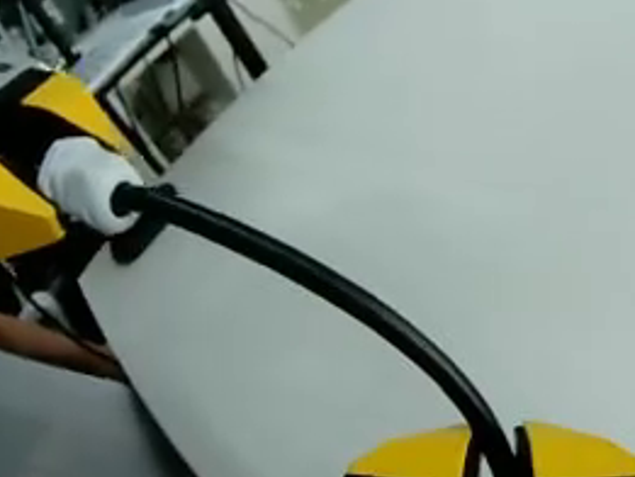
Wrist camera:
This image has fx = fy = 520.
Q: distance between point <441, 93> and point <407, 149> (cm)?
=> About 7.1 cm.
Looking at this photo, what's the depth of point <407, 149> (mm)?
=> About 389 mm.
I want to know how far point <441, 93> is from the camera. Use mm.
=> About 418 mm.
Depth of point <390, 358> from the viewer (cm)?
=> About 27.6 cm.
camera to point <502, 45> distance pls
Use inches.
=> About 16.6 in.
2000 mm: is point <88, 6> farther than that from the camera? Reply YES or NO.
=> YES.
